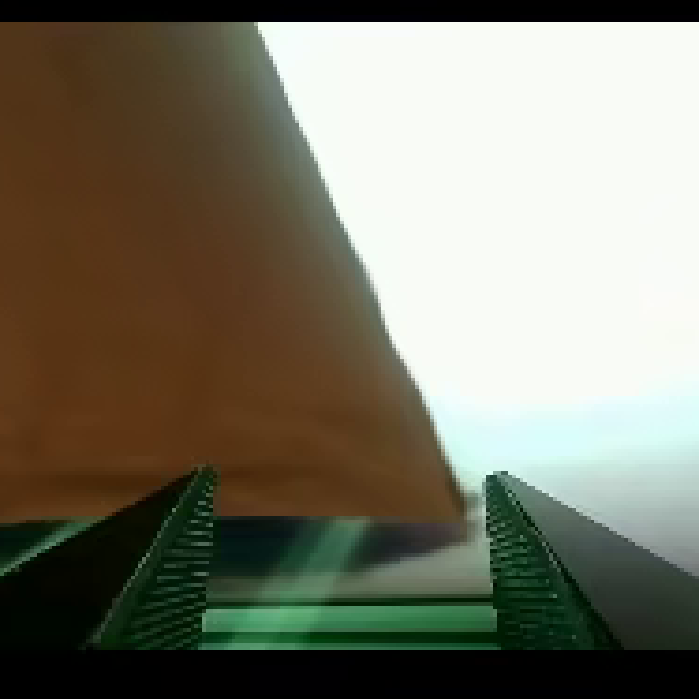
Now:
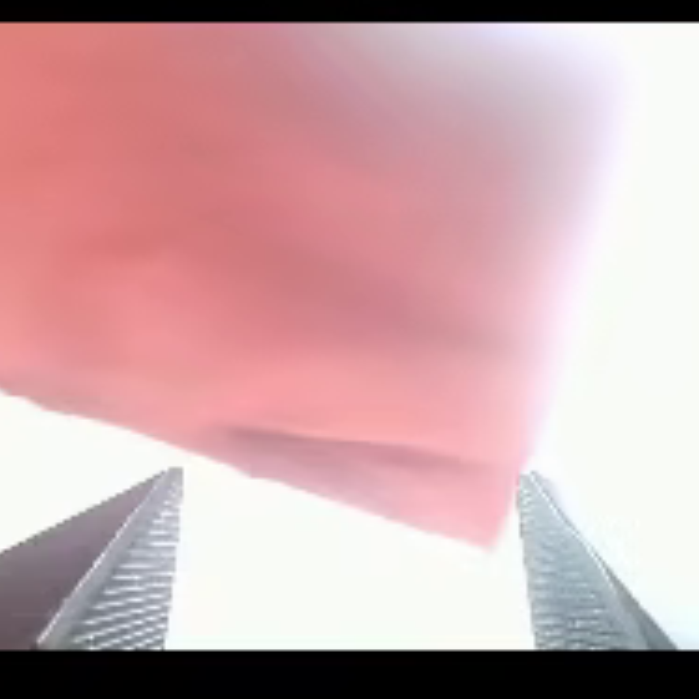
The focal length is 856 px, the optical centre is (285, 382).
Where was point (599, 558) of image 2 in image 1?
on the gripper
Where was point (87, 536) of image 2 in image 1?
on the gripper
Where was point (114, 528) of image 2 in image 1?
on the gripper
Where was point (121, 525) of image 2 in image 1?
on the gripper
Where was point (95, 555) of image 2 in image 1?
on the gripper
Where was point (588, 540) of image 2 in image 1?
on the gripper
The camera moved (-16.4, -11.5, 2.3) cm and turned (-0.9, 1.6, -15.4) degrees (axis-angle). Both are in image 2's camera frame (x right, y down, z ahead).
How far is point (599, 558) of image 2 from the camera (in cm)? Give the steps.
Same point in image 1: it moves with the camera, so can't triangulate
Depth ~ 13.1 cm
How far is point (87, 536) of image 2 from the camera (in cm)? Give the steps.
Same point in image 1: it moves with the camera, so can't triangulate
Depth ~ 13.8 cm
